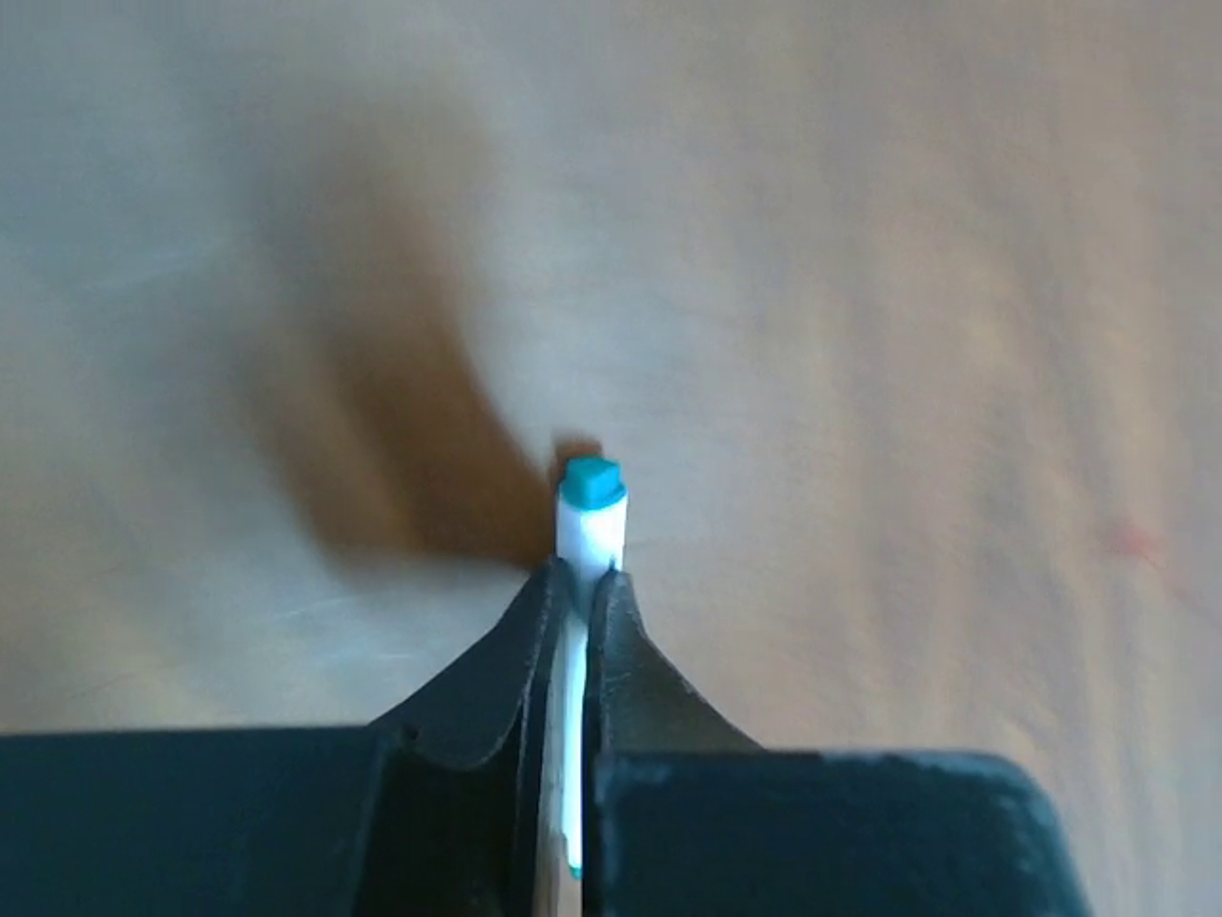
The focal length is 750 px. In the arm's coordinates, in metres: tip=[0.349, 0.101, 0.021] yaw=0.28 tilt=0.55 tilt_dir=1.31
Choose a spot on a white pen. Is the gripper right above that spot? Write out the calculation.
White pen: at (592, 501)
Spot straight below the gripper: (569, 564)
Error right in the image ≈ 0.002 m
Error up in the image ≈ 0.018 m
Image right, in the arm's axes = (cos(yaw), sin(yaw)) = (cos(0.28), sin(0.28)) = (0.961, 0.276)
Image up, in the arm's axes = (-sin(yaw), cos(yaw)) = (-0.276, 0.961)
Move = error right × image right + error up × image up = 0.002 × (0.961, 0.276) + 0.018 × (-0.276, 0.961) = (-0.003, 0.018) m
Target = tip + move = (0.349, 0.101) + (-0.003, 0.018) = (0.346, 0.119) m
Length of the move = √((-0.003)² + 0.018²) = 0.018 m
Lined up (within 0.02 m)? 0.018 < 0.02, so yes
